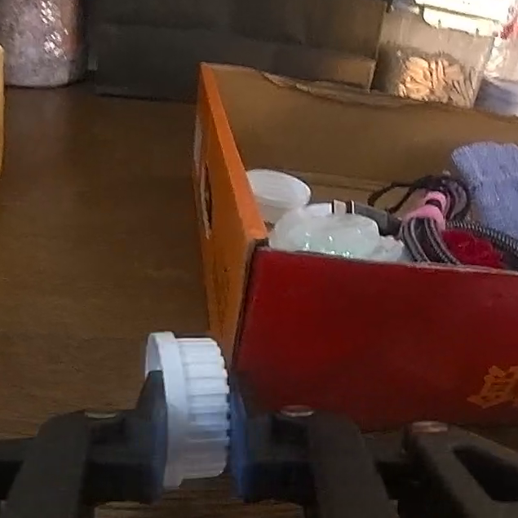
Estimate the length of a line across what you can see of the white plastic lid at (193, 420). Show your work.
True size ~ 3.0 cm
Opposite edges: (181, 339), (202, 478)
Apparent size = sqrt((202 - 181)**2 + (478 - 339)**2) = 141 px
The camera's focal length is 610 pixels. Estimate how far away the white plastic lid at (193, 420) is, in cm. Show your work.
Depth = focal length * true size / apparent size = 610 * 3.0 / 141 = 13.0 cm
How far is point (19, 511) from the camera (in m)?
0.067
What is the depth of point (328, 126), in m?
0.380
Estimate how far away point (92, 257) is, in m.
0.287
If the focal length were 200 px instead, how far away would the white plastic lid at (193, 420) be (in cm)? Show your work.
Depth = focal length * true size / apparent size = 200 * 3.0 / 141 = 4.3 cm
